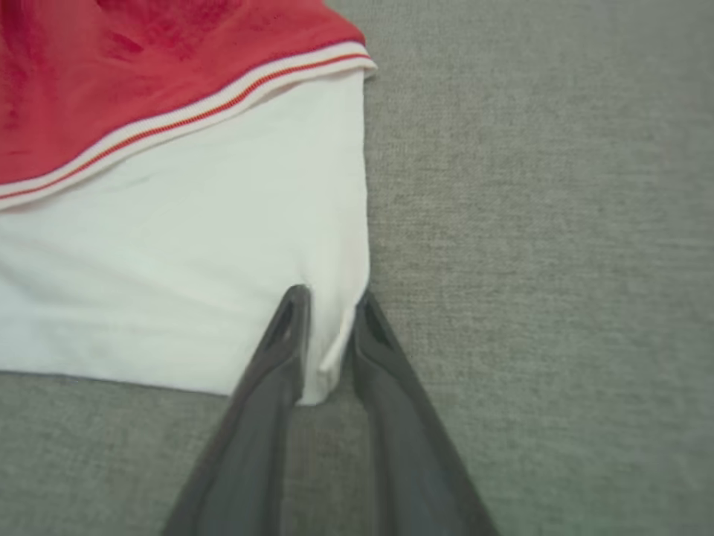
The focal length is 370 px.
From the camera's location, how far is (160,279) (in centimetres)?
10.2

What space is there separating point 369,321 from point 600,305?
5.5 cm

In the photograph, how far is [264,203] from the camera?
11.5 centimetres

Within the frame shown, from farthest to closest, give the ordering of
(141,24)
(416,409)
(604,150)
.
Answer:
1. (141,24)
2. (604,150)
3. (416,409)

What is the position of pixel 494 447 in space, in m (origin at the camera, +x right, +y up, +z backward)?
(0.028, -0.037, -0.079)

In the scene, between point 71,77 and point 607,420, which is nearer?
point 607,420

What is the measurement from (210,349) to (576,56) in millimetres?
168

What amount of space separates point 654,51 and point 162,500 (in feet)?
0.71

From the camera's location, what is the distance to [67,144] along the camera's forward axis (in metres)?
0.12

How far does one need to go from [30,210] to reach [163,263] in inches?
2.28

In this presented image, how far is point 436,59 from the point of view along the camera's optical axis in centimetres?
15.3

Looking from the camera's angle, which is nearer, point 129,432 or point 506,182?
point 129,432

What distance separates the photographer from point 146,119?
13.0 centimetres

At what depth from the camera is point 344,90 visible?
0.452 ft

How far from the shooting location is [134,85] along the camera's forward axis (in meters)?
0.14

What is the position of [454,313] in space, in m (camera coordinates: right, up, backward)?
(0.024, -0.011, -0.094)

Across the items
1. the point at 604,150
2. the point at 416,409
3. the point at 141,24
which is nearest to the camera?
the point at 416,409

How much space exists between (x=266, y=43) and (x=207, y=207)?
0.254ft

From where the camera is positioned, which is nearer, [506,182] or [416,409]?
[416,409]

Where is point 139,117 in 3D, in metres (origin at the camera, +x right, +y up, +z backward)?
(-0.082, 0.057, -0.130)

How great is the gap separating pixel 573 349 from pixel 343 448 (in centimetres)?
5.6

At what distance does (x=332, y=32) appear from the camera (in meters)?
0.15

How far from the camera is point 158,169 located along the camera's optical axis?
122 mm
